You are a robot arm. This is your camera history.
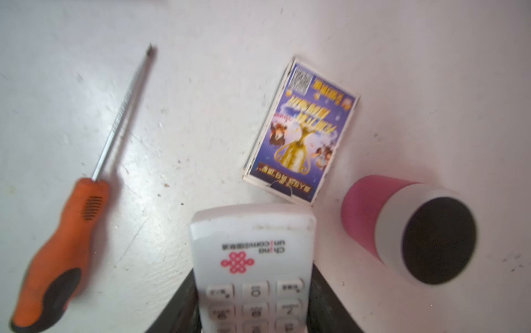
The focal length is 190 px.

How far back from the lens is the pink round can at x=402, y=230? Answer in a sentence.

From where the picture was taken, the pink round can at x=402, y=230 is about 4.4in away.

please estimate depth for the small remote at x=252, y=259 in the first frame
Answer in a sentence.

The range from the camera to the small remote at x=252, y=259 in the first frame is 2.8in.

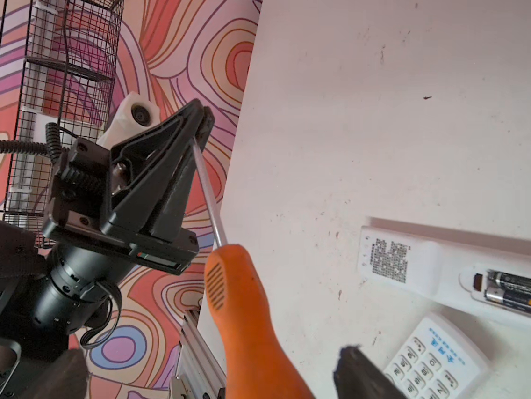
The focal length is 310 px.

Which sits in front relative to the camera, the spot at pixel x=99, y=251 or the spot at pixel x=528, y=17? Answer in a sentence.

Comparing the spot at pixel x=99, y=251 with the spot at pixel x=528, y=17, the nearer to the camera is the spot at pixel x=99, y=251.

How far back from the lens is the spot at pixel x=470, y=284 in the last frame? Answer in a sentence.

From where the picture was taken, the spot at pixel x=470, y=284 in the last frame is about 10.8in away.

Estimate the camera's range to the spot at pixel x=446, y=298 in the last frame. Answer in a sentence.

The estimated depth of the spot at pixel x=446, y=298 in the last frame from the camera is 11.3in.

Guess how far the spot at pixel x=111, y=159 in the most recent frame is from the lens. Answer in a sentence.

The depth of the spot at pixel x=111, y=159 in the most recent frame is 7.6in.

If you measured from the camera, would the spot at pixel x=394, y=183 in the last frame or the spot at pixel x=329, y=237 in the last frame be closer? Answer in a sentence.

Of the spot at pixel x=394, y=183 in the last frame and the spot at pixel x=329, y=237 in the last frame, nearest the camera position is the spot at pixel x=394, y=183 in the last frame.

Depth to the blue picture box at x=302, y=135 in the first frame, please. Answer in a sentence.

The range from the camera to the blue picture box at x=302, y=135 in the first frame is 5.4in.

